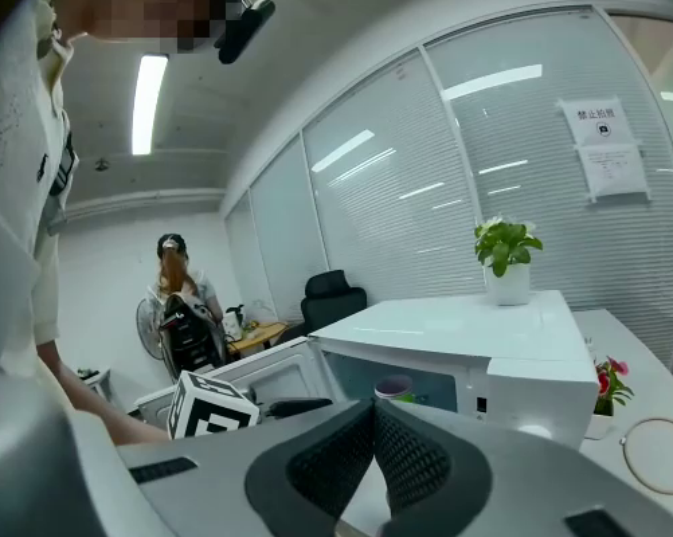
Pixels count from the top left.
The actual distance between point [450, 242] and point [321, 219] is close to 1020 millimeters.
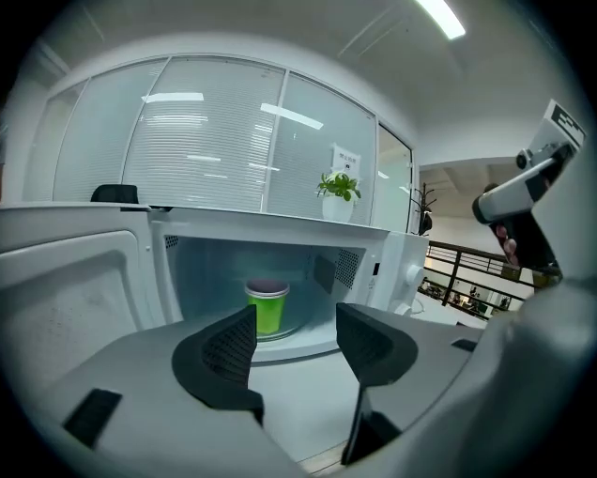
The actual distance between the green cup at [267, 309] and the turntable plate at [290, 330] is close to 80 millimeters.
